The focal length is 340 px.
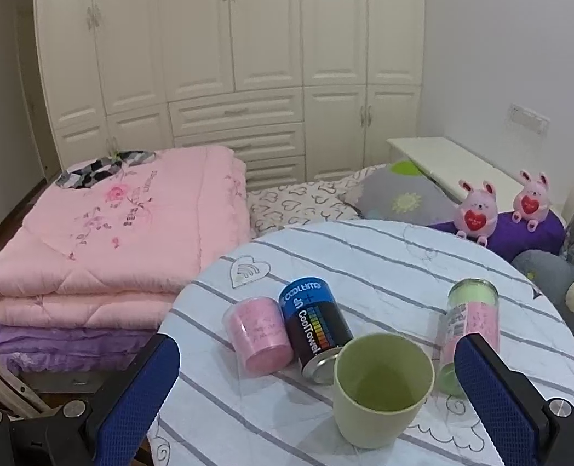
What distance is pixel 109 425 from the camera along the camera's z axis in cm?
6.3

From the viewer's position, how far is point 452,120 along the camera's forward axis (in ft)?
5.654

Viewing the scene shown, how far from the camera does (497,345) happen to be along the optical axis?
0.295 meters

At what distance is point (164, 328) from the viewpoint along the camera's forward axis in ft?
1.394

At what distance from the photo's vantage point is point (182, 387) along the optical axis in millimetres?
344

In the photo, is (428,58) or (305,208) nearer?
(305,208)

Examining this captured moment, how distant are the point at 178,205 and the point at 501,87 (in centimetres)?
150.1

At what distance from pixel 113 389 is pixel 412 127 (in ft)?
7.764

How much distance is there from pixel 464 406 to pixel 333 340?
0.165 metres

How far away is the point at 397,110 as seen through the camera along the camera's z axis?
204.8 cm

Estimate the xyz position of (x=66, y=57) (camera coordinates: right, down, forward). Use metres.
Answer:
(-1.337, -1.042, 1.494)

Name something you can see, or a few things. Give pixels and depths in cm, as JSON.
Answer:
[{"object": "green cup", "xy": [382, 396], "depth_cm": 29.9}, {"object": "dark can", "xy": [314, 328], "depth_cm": 33.9}]

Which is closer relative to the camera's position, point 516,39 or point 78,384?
point 78,384

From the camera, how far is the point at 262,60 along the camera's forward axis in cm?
176.9

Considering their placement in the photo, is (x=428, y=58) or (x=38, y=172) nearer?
(x=428, y=58)

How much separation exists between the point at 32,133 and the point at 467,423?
4083 mm

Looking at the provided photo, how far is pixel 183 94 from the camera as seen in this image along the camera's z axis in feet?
5.871

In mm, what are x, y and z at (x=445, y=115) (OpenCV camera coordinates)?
(940, -717, 1785)
